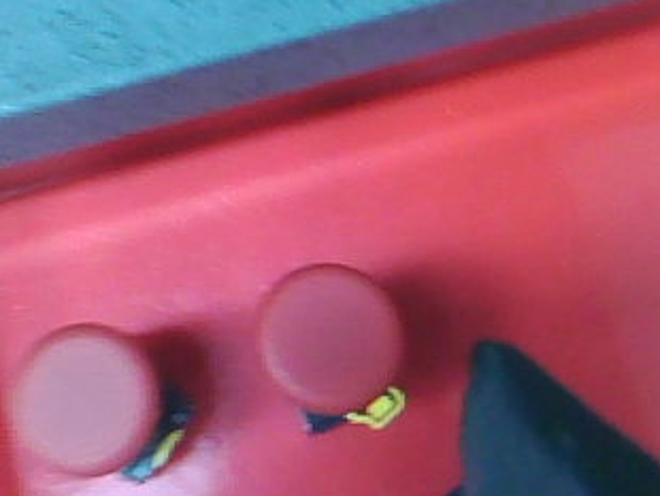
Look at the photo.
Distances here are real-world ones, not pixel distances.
### What distance separates point (629, 294) from point (179, 156)?
roughly 15.3 cm

### Estimate the distance between the camera and point (128, 37).
roughly 26.8 cm

### How much further away from here is point (629, 294) than point (503, 428)?
roughly 24.9 cm

